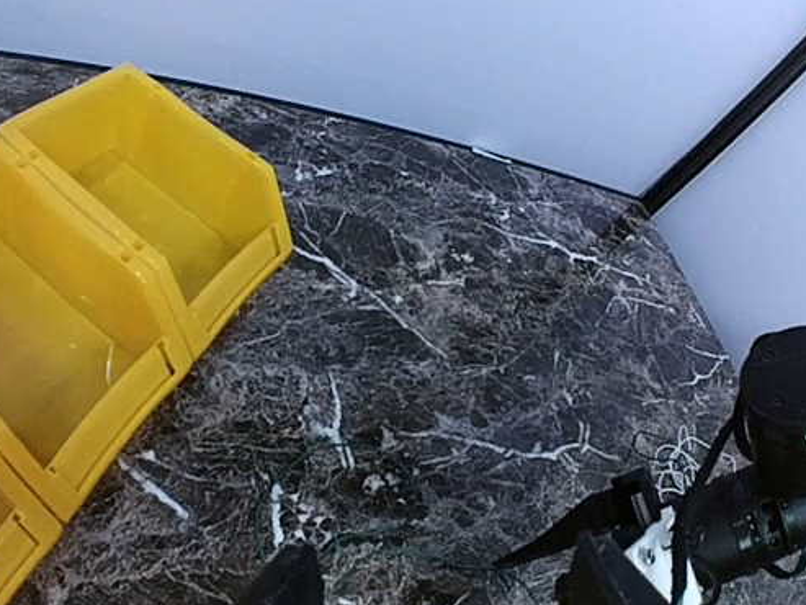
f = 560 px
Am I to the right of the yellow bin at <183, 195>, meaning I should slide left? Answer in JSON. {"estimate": true}
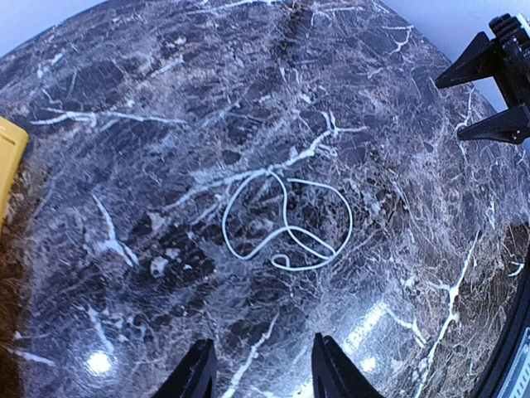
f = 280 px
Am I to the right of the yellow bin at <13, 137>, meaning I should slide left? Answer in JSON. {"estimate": true}
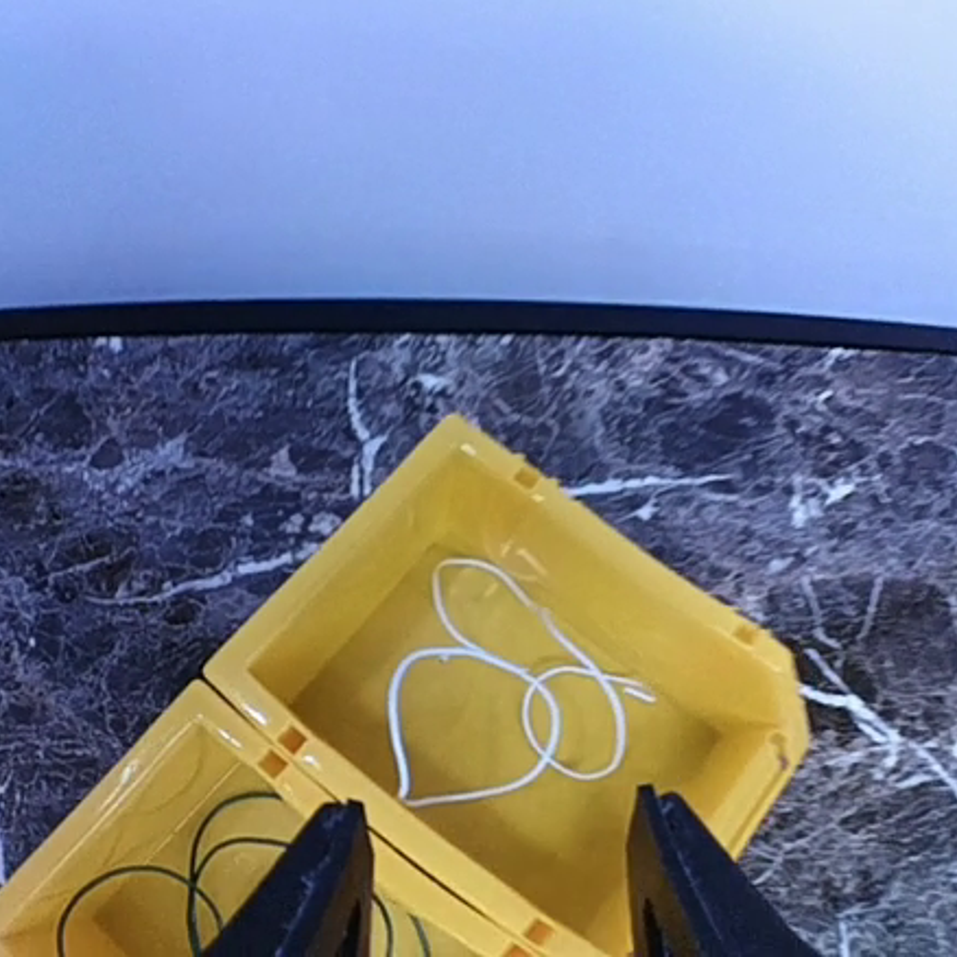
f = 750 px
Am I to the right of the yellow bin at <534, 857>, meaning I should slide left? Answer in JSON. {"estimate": false}
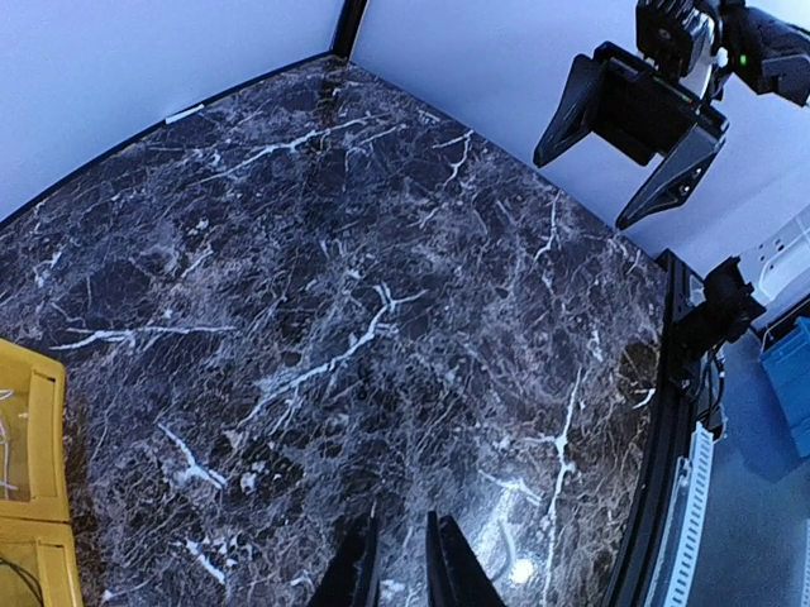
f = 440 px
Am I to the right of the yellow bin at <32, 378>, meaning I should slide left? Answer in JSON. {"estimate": true}
